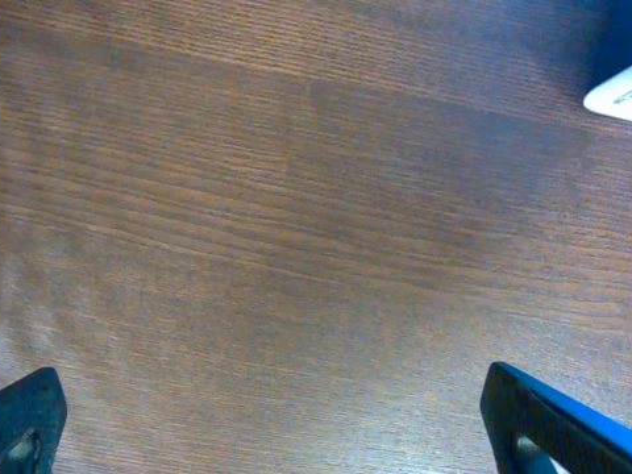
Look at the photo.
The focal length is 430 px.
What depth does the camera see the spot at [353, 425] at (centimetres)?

24.3

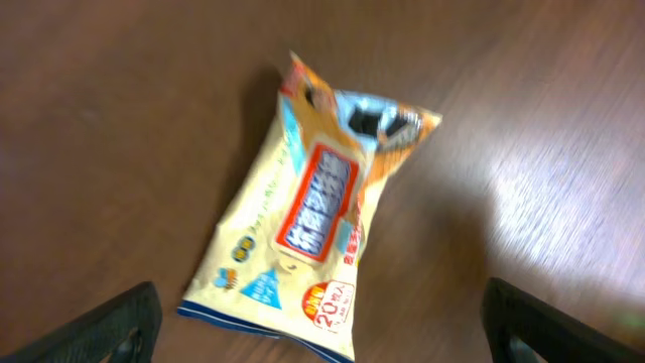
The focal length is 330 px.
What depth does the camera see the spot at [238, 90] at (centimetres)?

28.4

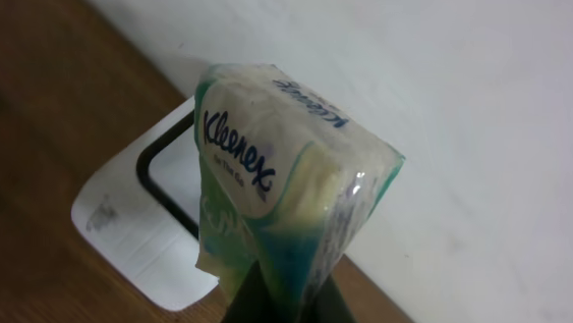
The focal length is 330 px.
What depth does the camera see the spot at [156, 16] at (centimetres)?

27.2

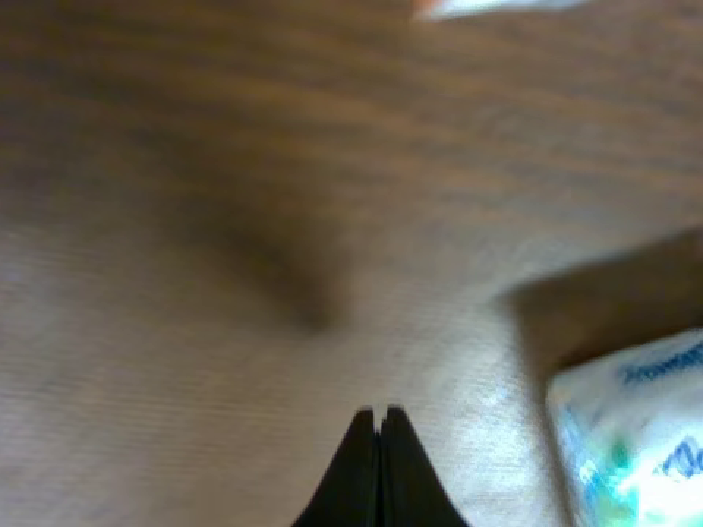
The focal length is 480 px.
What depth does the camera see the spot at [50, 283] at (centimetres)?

10.7

